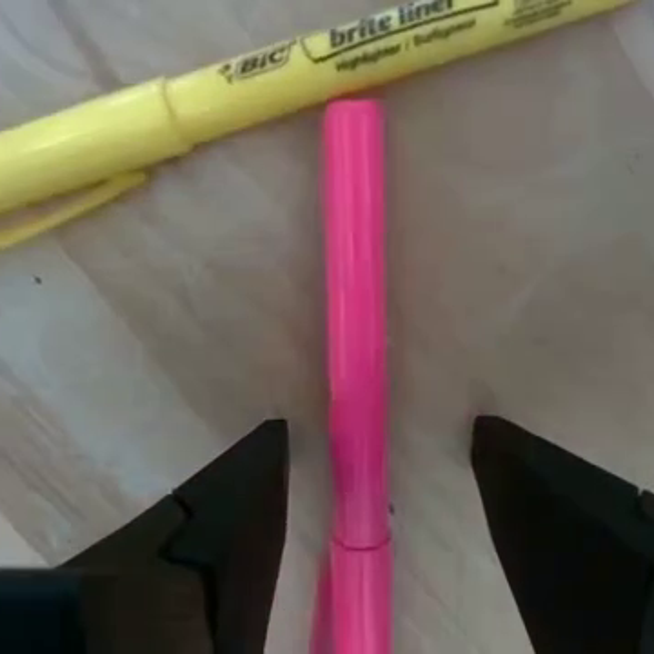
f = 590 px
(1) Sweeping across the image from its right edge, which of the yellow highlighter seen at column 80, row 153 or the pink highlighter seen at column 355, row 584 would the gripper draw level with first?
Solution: The pink highlighter
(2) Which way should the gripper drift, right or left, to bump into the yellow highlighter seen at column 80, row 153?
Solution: Left
